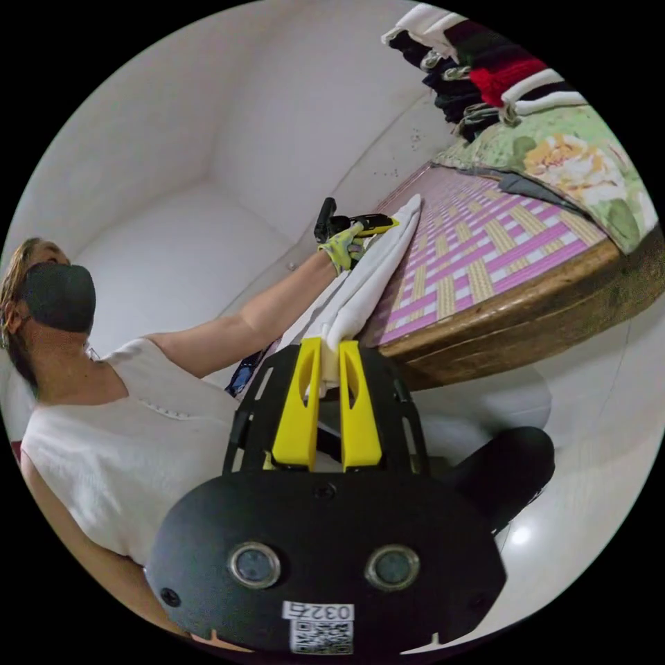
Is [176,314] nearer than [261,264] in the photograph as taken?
Yes

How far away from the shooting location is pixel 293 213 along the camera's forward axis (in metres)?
2.15

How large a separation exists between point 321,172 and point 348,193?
1.233 ft

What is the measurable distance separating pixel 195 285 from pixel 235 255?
23.00 inches

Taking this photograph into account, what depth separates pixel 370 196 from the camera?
169.1cm

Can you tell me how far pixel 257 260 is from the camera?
2116mm

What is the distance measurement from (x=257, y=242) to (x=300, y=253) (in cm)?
60.4

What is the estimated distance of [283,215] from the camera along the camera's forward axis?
221.0 cm

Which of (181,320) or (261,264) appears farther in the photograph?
(261,264)

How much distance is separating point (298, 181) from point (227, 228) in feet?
3.37

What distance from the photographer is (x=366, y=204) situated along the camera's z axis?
1782mm

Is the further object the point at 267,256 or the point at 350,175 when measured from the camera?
the point at 267,256

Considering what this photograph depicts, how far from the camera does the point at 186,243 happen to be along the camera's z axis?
1686 mm

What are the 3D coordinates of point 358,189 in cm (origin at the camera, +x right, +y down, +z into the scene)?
(27.4, -155.7, 166.8)

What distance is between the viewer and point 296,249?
247.8cm

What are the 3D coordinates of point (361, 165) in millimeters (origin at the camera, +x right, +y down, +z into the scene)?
(283, -1685, 1434)

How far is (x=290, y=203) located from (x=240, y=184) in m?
0.79

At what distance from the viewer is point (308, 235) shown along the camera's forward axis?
2.34 metres

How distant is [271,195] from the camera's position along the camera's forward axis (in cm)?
200.4

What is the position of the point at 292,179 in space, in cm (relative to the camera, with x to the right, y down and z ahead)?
(-44.2, -182.0, 176.5)

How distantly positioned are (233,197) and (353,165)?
1.75m
